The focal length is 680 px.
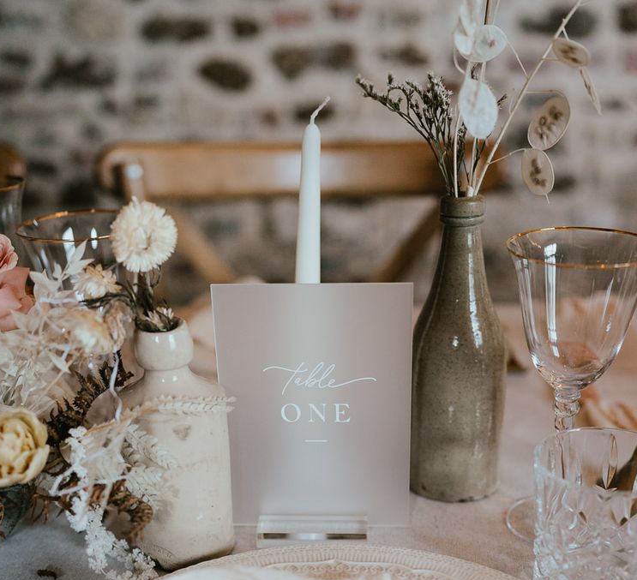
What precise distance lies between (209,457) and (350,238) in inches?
63.6

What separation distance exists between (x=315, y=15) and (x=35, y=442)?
68.4 inches

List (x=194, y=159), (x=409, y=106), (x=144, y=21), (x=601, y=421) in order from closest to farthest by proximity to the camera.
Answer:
(x=409, y=106) < (x=601, y=421) < (x=194, y=159) < (x=144, y=21)

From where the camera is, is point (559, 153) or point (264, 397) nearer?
point (264, 397)

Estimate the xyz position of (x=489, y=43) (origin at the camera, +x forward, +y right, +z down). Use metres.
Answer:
(0.53, 0.13, -0.19)

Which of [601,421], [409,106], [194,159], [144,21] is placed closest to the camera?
[409,106]

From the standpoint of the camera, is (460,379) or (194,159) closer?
(460,379)

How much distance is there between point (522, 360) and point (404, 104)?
0.97m

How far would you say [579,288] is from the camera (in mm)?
569

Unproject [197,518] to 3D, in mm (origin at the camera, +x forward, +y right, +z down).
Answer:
(581, -103, 194)

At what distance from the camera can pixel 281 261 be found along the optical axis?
217 centimetres

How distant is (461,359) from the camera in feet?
2.12

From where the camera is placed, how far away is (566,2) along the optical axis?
196 cm

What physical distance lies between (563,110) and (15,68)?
1.90 m

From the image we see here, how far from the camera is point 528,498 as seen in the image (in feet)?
2.26

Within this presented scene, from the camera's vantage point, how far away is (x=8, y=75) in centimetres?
203

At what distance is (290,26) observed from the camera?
78.2 inches

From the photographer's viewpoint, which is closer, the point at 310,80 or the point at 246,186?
the point at 246,186

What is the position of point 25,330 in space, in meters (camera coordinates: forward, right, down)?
(0.54, -0.23, 0.03)

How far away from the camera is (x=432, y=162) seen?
148cm

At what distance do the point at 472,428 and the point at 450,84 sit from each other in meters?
1.50

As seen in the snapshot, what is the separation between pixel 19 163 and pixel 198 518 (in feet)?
3.44

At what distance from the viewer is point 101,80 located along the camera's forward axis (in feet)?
6.63
